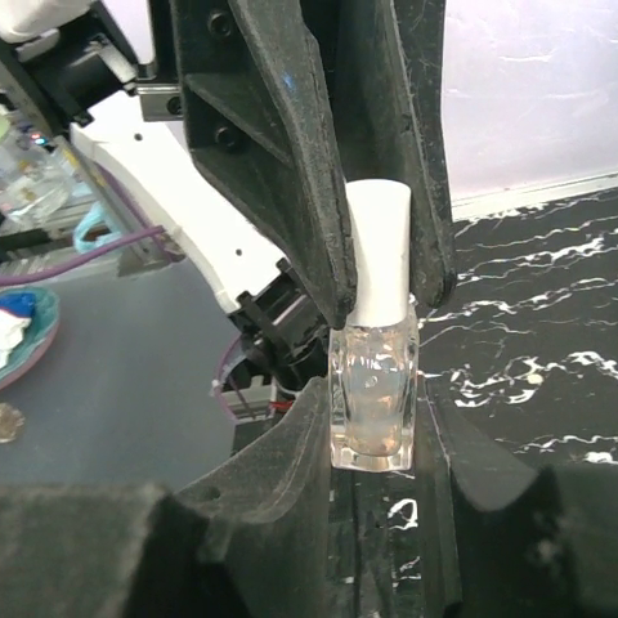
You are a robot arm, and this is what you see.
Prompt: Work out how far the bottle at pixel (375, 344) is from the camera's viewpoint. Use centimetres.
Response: It's about 12.4 cm away.

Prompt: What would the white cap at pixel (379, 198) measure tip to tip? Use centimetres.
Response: Roughly 3.2 cm at its longest.

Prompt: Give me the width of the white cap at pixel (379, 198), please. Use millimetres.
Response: 12 mm, roughly.

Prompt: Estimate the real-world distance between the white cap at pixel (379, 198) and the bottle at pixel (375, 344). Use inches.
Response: Roughly 1.2 in in a straight line.

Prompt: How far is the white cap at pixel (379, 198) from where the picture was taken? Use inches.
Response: It's roughly 4.7 in from the lens.

